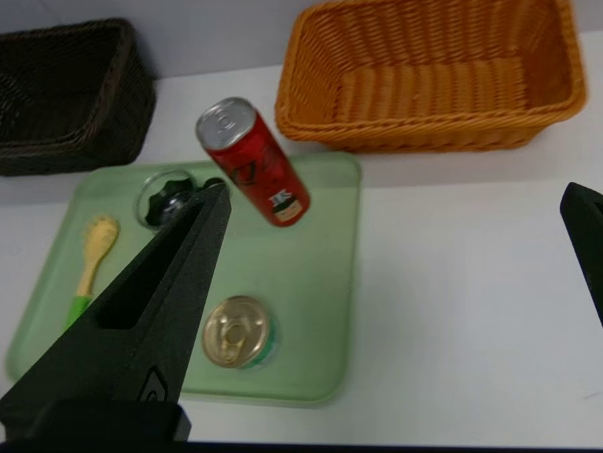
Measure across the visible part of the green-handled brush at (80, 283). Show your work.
Actual size: about 12.8 cm
Opposite edges: (65, 323), (108, 216)
Size in pixels = sqrt((108 - 65)^2 + (323 - 216)^2) = 115 px
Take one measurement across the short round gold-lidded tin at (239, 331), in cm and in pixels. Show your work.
Actual size: about 6.5 cm
Opposite edges: (239, 296), (239, 368)
Size in pixels = 368 - 296 = 72 px
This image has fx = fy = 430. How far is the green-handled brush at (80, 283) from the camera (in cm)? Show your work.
Distance from the camera = focal length * actual size / size in pixels = 430 * 12.8 / 115 = 47.9 cm
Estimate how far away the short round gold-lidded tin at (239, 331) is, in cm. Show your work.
Distance from the camera = focal length * actual size / size in pixels = 430 * 6.5 / 72 = 38.8 cm
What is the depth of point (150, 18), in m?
0.545
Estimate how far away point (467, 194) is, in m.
0.443
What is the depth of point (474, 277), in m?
0.402
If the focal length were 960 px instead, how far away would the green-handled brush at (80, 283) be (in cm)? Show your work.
Distance from the camera = focal length * actual size / size in pixels = 960 * 12.8 / 115 = 106.9 cm
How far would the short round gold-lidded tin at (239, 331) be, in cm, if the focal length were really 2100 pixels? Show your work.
Distance from the camera = focal length * actual size / size in pixels = 2100 * 6.5 / 72 = 189.6 cm
